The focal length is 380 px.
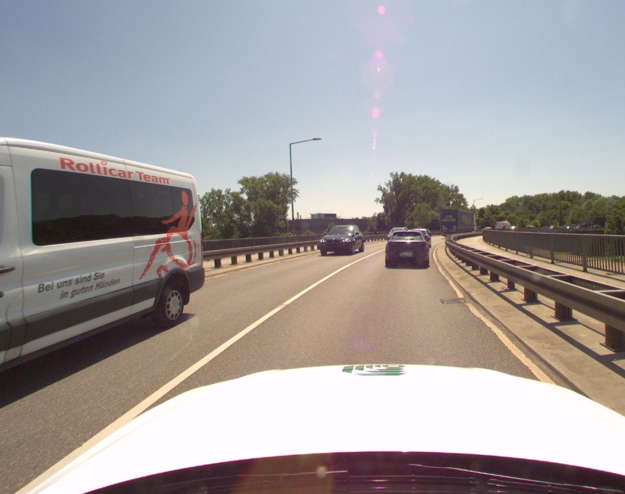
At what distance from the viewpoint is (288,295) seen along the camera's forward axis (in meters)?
8.90

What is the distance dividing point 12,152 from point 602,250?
10.9 m

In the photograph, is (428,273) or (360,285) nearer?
(360,285)

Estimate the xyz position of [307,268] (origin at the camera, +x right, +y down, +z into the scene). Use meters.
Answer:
(-0.05, 0.80, 14.83)

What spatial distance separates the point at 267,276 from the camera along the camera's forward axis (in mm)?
12623

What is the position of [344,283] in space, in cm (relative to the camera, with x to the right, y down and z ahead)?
(99, 100, 1068)

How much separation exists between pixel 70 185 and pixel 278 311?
12.8 ft

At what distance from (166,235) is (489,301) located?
5.67m

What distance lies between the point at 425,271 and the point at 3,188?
11.4m

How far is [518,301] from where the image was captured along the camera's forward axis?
6513mm

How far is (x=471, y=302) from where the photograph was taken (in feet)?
24.2

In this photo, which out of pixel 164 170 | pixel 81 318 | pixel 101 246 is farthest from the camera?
pixel 164 170

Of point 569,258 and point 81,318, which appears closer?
point 81,318

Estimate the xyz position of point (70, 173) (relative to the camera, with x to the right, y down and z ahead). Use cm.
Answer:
(-254, -79, 450)

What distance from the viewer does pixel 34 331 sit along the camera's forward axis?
13.4 feet

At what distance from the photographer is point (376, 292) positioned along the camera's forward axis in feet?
29.0

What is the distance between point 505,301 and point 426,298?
1.75 metres

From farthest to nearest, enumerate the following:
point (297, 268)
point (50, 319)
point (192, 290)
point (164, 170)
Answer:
point (297, 268) > point (192, 290) > point (164, 170) > point (50, 319)

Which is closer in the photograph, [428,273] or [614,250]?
[614,250]

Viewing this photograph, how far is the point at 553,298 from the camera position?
4674 millimetres

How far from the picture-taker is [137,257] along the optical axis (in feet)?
18.1

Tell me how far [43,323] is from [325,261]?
14501 millimetres

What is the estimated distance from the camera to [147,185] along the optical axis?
18.5 feet
